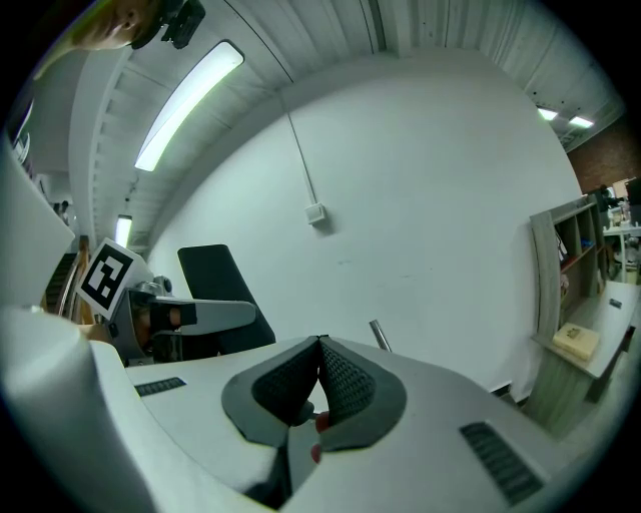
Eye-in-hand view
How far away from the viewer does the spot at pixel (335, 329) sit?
0.736 m

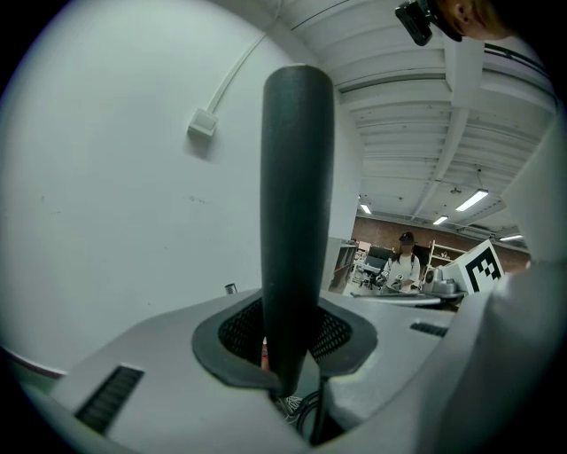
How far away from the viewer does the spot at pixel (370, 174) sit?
2.925 m

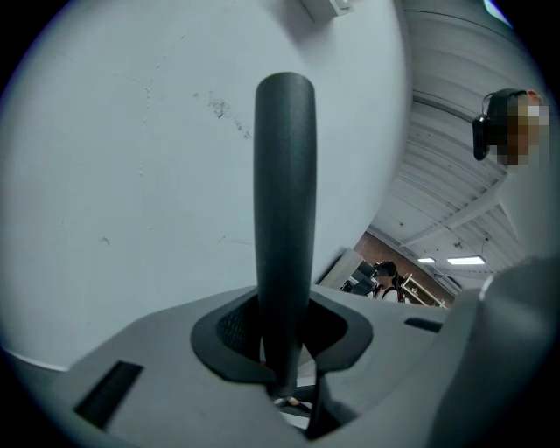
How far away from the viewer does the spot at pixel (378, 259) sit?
5.106 m

